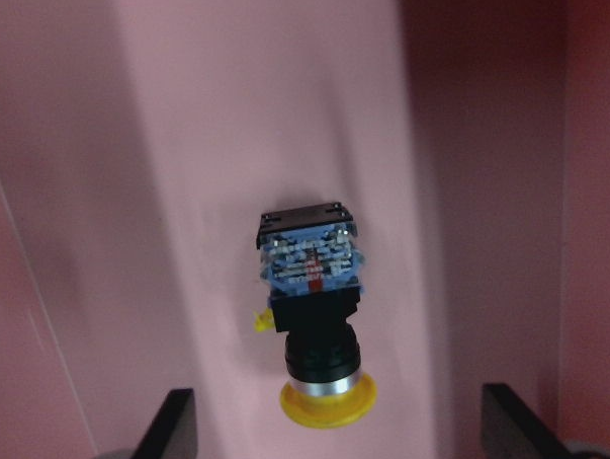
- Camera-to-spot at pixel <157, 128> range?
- 17.1 centimeters
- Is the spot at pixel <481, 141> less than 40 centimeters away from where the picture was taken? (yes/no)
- yes
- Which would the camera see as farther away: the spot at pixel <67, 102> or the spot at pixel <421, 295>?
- the spot at pixel <421, 295>
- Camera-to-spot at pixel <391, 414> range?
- 21.6 centimeters
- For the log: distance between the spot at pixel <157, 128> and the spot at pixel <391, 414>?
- 16.1 centimeters
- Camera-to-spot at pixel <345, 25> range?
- 16.6 centimeters
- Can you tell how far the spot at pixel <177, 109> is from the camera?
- 17.0 centimeters
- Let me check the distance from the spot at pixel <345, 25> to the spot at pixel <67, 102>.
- 10.2 centimeters
